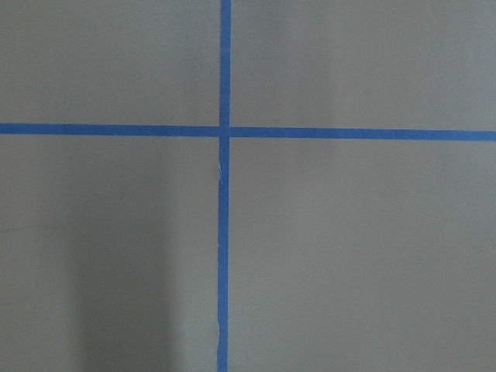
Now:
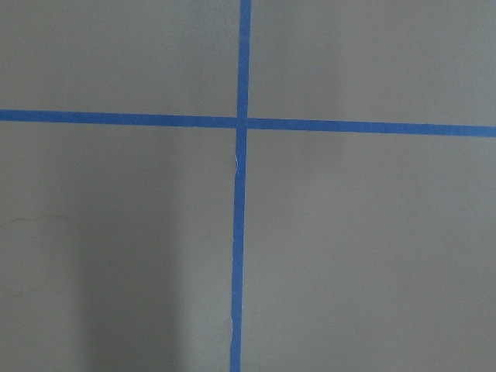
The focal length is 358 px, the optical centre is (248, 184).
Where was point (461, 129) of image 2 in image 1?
[436, 133]
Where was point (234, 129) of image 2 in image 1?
[217, 138]
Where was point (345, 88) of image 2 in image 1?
[323, 97]
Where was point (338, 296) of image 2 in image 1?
[321, 298]
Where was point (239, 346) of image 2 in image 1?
[226, 349]
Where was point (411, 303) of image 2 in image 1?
[392, 303]
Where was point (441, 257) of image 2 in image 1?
[420, 258]
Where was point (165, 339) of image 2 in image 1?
[153, 344]
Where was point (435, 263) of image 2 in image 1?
[415, 264]
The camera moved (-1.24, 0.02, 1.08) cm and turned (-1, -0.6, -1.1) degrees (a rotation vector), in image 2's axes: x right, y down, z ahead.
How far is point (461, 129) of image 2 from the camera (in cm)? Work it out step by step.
Same point in image 1: (436, 133)
Lens distortion: small
Without the rotation = (436, 133) rotated by (1, 0.6, 1.1) degrees = (442, 130)
Parallax in x = 442 - 461 = -19 px
Pixels from centre = 442 - 248 = 194 px
Depth = (focal length * move right - pixels from centre * move ahead) / parallax = (358 * (-1.24) - 194 * 1.08) / (-19) = (-443.92 - 209.52) / (-19) = -653.44 / (-19) = 34.4 cm
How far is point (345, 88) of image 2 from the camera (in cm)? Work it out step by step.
Same point in image 1: (323, 97)
Lens distortion: small
Without the rotation = (323, 97) rotated by (1, 0.6, 1.1) degrees = (329, 92)
Parallax in x = 329 - 345 = -16 px
Pixels from centre = 329 - 248 = 81 px
Depth = (focal length * move right - pixels from centre * move ahead) / parallax = (358 * (-1.24) - 81 * 1.08) / (-16) = (-443.92 - 87.48) / (-16) = -531.4 / (-16) = 33.2 cm
